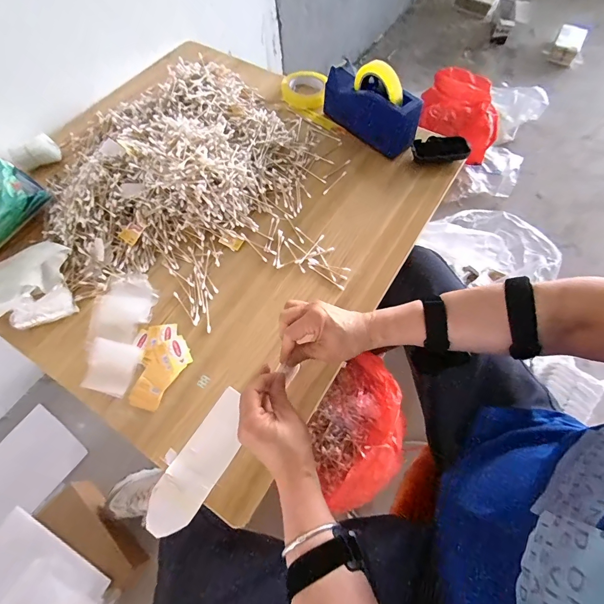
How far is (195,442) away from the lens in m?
0.488

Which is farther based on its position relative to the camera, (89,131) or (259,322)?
(89,131)

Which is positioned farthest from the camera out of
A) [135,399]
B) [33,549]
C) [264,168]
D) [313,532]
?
[33,549]

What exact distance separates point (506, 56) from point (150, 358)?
225.6cm

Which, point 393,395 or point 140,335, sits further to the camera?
point 393,395

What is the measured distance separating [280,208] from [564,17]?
2.064 meters

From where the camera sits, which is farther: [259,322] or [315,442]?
[315,442]

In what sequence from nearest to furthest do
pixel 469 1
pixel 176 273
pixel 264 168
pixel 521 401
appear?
pixel 521 401, pixel 176 273, pixel 264 168, pixel 469 1

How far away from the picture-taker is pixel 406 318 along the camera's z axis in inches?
15.78

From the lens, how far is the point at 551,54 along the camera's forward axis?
164.5 cm

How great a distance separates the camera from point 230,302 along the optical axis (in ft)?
1.905

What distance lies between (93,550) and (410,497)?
973 mm

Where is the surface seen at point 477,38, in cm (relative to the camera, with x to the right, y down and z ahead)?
(94.9, -142.3, 173.9)

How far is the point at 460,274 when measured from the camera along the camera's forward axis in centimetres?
117.0

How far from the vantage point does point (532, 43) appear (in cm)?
165.4

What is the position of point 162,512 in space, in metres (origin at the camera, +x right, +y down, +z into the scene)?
(-0.181, 0.276, 0.451)

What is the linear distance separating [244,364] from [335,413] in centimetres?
42.3

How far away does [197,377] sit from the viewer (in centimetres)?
52.9

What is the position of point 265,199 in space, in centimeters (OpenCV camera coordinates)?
(-7.3, -20.5, 66.7)

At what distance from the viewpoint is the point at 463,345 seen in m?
0.382

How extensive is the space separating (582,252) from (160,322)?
4.677 ft

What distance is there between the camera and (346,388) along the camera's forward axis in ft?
3.131

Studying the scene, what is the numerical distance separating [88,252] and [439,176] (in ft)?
2.293
